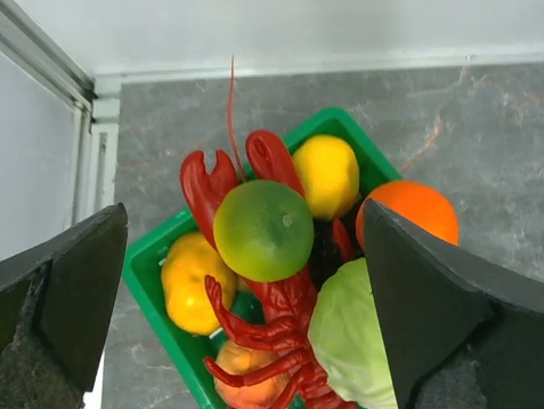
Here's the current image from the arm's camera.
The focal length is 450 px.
### Please report the distance between the fingertips and the cabbage at (x=344, y=334).
a) 1.8 cm b) 8.0 cm c) 17.0 cm d) 3.8 cm
c) 17.0 cm

### How far do I shift left or right to line up with the green tray at (x=187, y=350)?
a) left 4.9 cm b) right 4.9 cm
a) left 4.9 cm

### What's the lateral misalignment of the green lime at (x=262, y=219) relative to the jaws?
Right 1.2 cm.

### Estimate how much forward motion is left before the fingertips draw even with the green lime at (x=262, y=219).
a) 16.4 cm b) 11.6 cm c) 8.2 cm d) 5.8 cm
c) 8.2 cm

